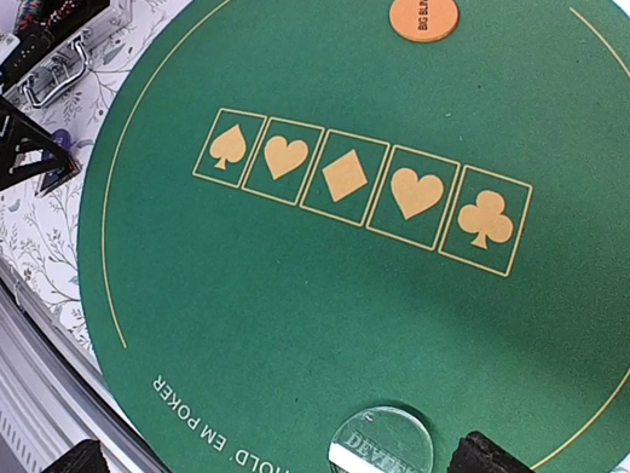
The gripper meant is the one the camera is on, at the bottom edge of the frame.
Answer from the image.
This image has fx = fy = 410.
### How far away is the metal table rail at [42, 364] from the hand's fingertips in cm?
roughly 34.0 cm

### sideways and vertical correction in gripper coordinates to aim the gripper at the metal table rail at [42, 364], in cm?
left by 22.3 cm, down by 15.5 cm

